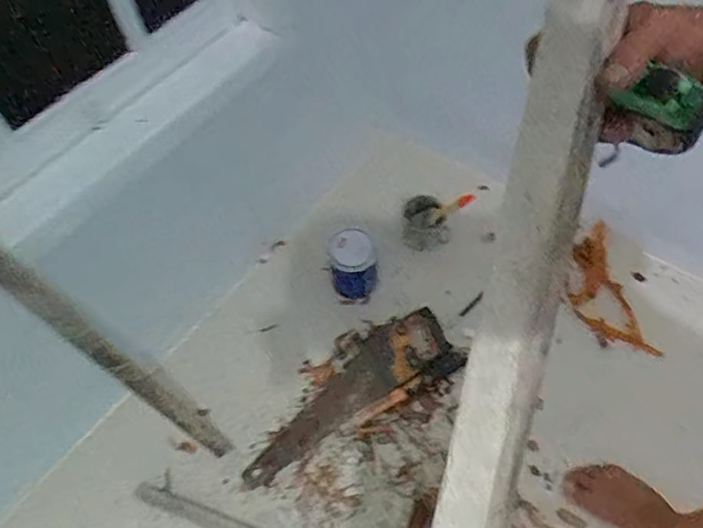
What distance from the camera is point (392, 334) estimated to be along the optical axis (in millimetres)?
1220

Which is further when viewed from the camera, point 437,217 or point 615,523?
point 437,217

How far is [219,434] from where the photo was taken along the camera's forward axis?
1.11 metres

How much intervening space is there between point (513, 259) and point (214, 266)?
67.8 cm

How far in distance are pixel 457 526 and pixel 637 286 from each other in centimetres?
107.4

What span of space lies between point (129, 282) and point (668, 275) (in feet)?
3.77

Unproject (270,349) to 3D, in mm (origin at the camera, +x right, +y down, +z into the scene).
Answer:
(-180, 190, 1269)

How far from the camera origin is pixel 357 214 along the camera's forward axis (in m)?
1.52

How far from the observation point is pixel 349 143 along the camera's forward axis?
140.8 cm

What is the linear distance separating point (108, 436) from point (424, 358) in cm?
64.1

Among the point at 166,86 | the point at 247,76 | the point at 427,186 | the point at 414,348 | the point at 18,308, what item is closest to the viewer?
the point at 18,308

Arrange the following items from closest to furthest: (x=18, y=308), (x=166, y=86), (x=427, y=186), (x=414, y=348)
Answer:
(x=18, y=308), (x=166, y=86), (x=414, y=348), (x=427, y=186)

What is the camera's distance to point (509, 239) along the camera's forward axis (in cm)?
131.1

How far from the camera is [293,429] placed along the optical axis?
1.12m

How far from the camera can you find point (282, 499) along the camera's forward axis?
3.465ft

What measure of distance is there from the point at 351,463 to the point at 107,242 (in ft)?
1.98

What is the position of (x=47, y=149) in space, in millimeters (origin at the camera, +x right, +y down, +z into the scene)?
(-451, -170, 847)

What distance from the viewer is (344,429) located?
1.12 metres

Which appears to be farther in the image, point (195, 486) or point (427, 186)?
point (427, 186)

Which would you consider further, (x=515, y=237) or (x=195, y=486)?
(x=515, y=237)

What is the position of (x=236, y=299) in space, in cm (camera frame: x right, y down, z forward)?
(-24.4, 7.6, 121.4)

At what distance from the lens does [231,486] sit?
1.07 metres

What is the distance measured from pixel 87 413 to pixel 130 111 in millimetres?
570
